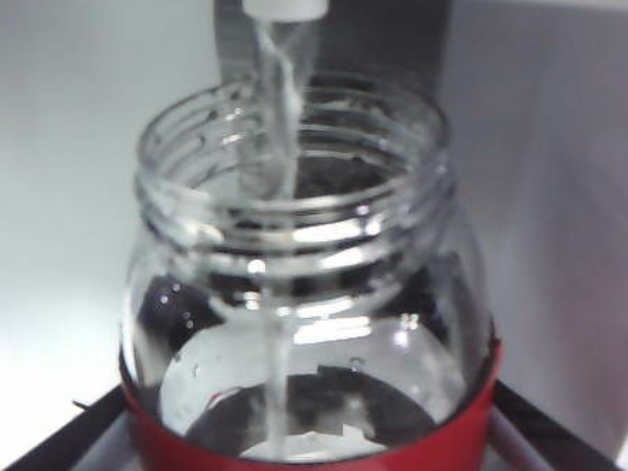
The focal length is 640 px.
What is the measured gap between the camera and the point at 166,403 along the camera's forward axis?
0.281 ft

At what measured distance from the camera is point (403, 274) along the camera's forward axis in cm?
8.8

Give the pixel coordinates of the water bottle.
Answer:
(305, 334)

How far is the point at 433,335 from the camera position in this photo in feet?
0.287

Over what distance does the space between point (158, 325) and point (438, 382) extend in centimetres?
3.8

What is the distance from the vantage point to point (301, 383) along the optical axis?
3.19 inches

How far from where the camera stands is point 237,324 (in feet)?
0.274

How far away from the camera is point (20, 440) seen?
24.1 centimetres

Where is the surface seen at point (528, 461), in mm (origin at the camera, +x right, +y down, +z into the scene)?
(27, 28, 82)

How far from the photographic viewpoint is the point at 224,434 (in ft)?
0.268

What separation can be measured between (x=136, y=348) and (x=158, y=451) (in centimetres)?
1.4

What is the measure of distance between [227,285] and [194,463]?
2.3cm

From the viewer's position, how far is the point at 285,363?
0.082m

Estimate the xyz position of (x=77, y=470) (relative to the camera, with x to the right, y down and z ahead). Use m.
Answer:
(-0.028, 0.027, 0.076)
